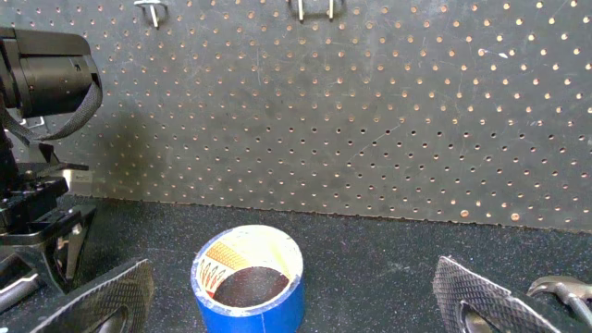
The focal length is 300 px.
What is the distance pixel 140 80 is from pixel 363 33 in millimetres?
247

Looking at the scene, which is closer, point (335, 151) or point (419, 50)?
point (419, 50)

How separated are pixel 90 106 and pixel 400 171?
0.31 m

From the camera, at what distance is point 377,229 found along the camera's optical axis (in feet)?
1.09

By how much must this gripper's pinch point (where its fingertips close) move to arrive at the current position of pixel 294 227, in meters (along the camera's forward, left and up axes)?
(0.245, 0.000, -0.035)

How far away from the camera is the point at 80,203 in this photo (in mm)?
406

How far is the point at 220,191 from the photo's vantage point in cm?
37.5

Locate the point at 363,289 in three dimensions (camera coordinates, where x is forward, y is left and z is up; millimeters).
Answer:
(267, -61, -107)

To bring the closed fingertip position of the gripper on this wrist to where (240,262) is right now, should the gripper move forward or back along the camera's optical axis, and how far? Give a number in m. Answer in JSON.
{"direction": "forward", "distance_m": 0.184}

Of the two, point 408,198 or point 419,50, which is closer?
point 419,50

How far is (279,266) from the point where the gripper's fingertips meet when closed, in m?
0.19

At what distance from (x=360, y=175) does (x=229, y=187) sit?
156 millimetres

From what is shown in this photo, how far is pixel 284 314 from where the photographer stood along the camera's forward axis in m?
0.21

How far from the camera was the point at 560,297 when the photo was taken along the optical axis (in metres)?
0.24

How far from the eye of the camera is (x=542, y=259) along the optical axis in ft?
0.93

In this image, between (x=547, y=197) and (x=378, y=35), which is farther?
(x=547, y=197)

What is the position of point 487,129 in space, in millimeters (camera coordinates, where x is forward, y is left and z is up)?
(292, -187, 38)

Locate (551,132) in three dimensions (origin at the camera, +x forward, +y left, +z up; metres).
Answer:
(0.282, -0.242, 0.035)

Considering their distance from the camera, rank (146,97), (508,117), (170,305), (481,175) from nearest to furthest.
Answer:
(170,305) → (508,117) → (481,175) → (146,97)

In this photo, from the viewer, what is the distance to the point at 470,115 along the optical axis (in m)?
0.29

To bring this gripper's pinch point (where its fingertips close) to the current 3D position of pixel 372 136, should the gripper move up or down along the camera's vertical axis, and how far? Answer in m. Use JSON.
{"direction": "up", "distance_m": 0.065}

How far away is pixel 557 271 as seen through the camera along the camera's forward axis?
0.891ft

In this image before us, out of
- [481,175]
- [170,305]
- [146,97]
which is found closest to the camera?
[170,305]

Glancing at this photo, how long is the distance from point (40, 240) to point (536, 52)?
431 millimetres

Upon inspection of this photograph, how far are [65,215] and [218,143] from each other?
16.0 centimetres

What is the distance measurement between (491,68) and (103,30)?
1.296 feet

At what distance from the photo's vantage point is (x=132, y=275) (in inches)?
3.32
